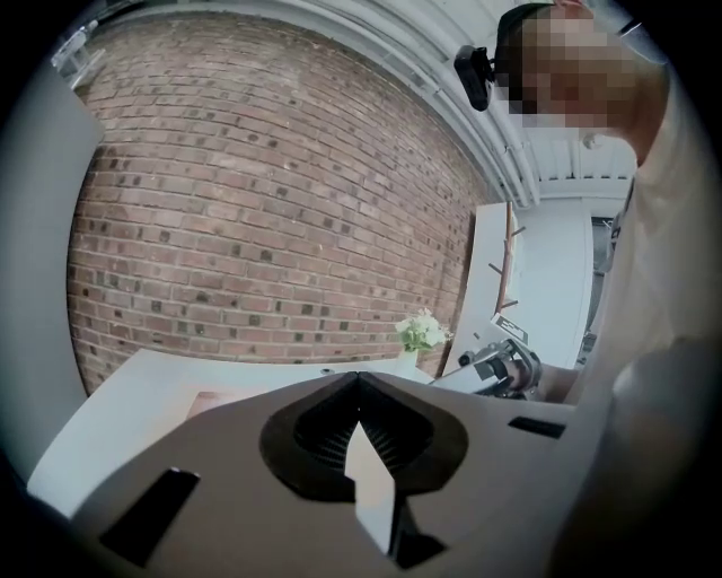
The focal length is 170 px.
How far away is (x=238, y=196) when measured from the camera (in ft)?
1.508

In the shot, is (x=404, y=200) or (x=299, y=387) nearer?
(x=299, y=387)

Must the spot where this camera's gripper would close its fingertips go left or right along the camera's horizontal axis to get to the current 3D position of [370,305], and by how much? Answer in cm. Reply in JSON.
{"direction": "right", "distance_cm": 4.6}

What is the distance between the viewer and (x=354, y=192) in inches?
26.61

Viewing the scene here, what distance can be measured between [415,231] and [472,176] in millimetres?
1038

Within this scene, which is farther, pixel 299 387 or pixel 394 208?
pixel 394 208

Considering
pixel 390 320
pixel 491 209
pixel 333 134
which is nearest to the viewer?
pixel 333 134

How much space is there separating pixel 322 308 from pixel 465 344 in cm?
107.3

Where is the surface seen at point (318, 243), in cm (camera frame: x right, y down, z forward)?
(-15.6, -17.4, 63.3)

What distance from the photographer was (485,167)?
138.5 cm

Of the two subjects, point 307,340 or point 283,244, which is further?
point 307,340

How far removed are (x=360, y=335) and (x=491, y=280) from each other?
991 mm

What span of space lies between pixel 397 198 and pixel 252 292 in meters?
0.786

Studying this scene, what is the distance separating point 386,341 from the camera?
0.893 meters

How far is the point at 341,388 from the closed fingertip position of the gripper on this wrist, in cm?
3.0

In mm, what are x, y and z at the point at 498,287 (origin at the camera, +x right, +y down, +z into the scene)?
(953, -9, 982)

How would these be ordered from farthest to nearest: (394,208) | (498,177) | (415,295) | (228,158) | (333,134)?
(498,177) > (415,295) > (394,208) > (333,134) > (228,158)

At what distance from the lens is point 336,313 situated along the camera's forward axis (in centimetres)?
71.6

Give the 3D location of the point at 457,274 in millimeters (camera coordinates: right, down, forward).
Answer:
(747, -105, 1191)

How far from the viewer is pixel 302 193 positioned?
56.9cm

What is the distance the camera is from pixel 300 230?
590 millimetres

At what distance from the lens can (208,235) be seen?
16.99 inches

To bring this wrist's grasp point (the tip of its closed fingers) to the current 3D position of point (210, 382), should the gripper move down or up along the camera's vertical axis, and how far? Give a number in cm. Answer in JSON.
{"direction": "down", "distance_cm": 23.0}

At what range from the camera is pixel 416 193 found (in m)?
0.864

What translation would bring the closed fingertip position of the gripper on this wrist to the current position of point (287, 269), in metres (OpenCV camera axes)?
(-0.268, -0.123, 0.476)

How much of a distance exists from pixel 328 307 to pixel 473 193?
1552mm

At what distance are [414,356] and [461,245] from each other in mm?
1030
